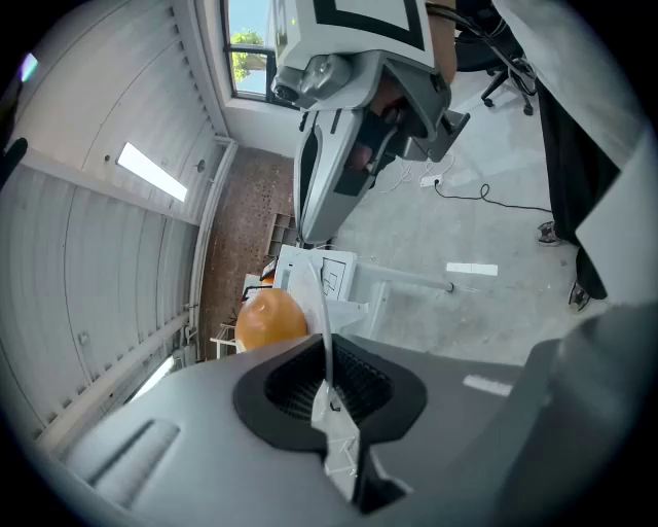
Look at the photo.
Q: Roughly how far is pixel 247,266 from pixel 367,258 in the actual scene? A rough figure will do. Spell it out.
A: Two hundred thirty-one centimetres.
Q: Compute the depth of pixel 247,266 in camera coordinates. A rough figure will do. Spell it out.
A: Two hundred eighty-seven centimetres.
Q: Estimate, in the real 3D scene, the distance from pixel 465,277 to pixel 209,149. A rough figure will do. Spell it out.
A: Three hundred eighty-nine centimetres.
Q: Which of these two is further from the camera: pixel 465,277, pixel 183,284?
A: Pixel 183,284.
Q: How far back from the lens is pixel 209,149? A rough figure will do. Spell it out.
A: Two hundred five centimetres.
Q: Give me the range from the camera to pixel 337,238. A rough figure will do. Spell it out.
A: Two hundred ninety centimetres.
